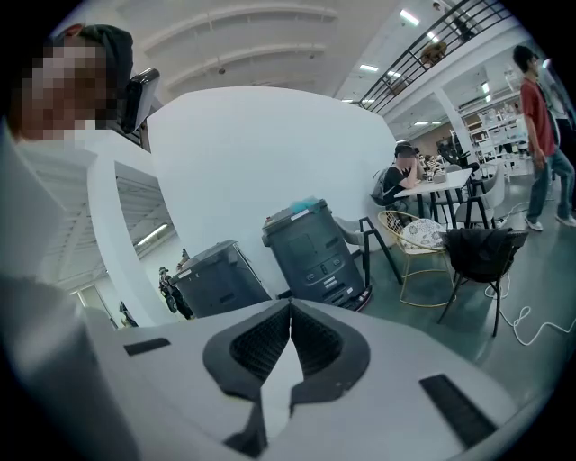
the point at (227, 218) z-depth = 1.550 m
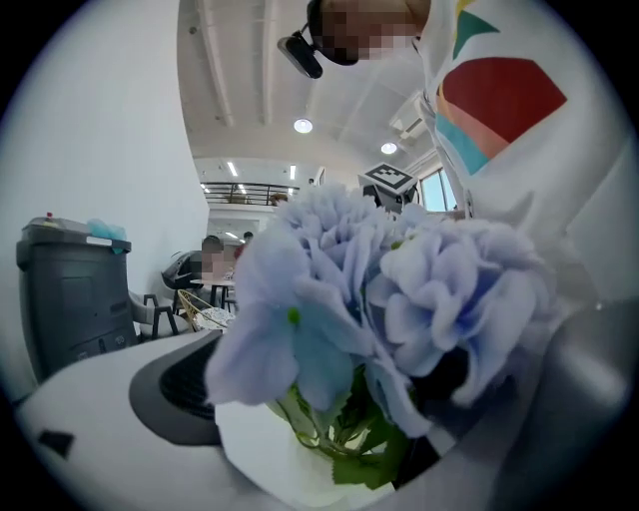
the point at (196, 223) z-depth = 2.211 m
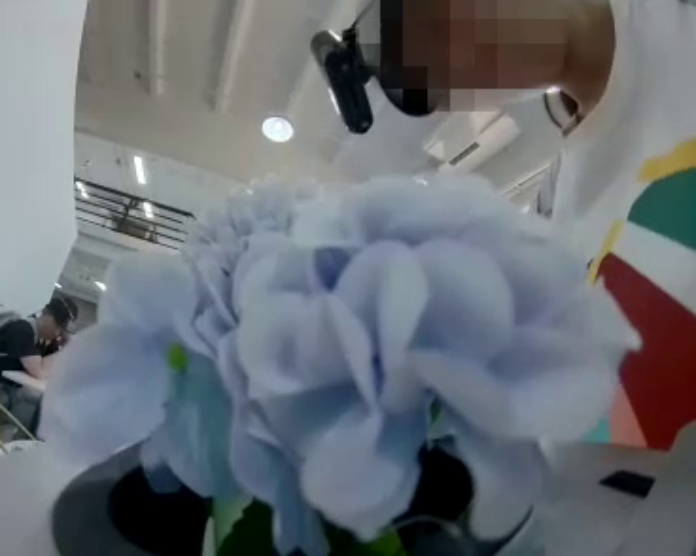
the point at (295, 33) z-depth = 3.803 m
